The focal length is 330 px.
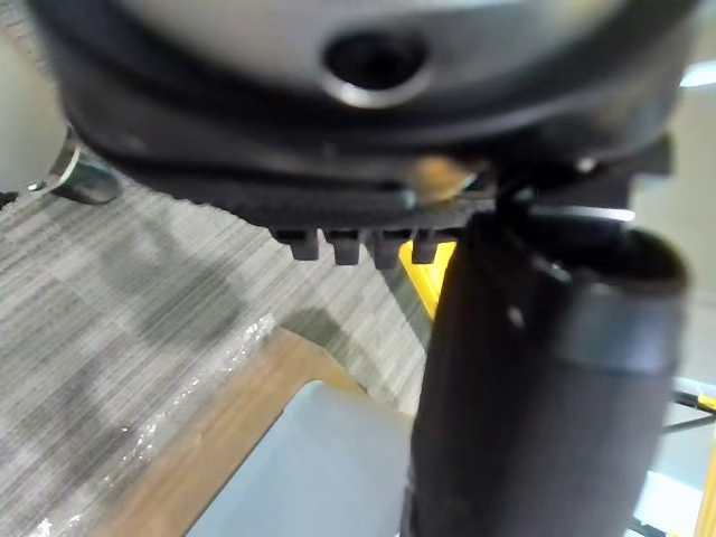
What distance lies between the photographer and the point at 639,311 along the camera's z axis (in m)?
0.042

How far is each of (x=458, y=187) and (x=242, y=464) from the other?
59.6 cm

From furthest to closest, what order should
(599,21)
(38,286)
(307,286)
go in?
(307,286), (38,286), (599,21)

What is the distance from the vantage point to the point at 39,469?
53.2 centimetres

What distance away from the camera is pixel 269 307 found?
76.7cm

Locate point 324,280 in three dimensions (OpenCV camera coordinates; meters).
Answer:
(-0.128, -0.021, 0.863)

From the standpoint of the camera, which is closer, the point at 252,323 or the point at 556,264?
the point at 556,264

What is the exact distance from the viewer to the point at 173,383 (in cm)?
65.6

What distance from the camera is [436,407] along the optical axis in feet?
0.209

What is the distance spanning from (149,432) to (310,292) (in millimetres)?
427

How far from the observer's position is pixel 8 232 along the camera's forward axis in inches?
18.38

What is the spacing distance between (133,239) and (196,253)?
0.330 feet

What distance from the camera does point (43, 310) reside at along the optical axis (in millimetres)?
508

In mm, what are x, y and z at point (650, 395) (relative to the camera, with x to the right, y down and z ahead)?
(36, 14, 43)

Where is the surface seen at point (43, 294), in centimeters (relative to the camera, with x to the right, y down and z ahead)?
(-50.7, 0.9, 50.5)

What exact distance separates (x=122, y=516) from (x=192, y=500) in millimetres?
173

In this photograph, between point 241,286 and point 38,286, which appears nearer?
point 38,286

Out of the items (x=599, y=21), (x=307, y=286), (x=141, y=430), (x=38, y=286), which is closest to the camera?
(x=599, y=21)

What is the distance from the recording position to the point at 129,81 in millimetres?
41

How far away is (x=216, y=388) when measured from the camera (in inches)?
27.43

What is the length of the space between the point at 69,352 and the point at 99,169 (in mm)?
297

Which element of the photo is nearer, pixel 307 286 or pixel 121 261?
pixel 121 261

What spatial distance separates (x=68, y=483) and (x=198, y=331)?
0.319m
